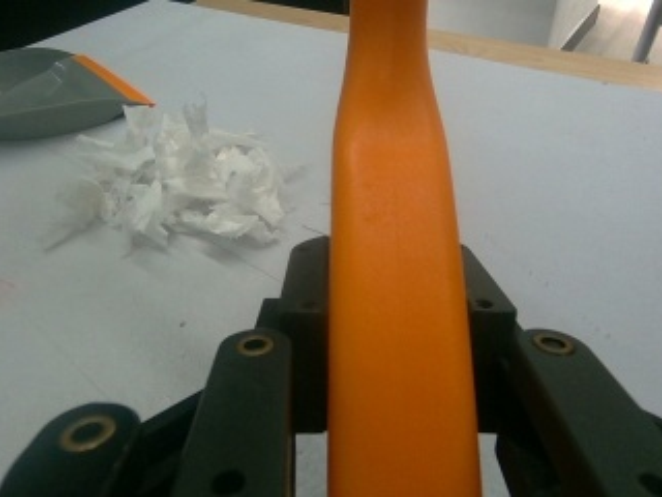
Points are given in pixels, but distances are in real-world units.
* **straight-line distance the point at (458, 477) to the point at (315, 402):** 0.027 meters
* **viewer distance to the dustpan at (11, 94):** 0.444 meters
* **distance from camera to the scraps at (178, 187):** 0.260 meters
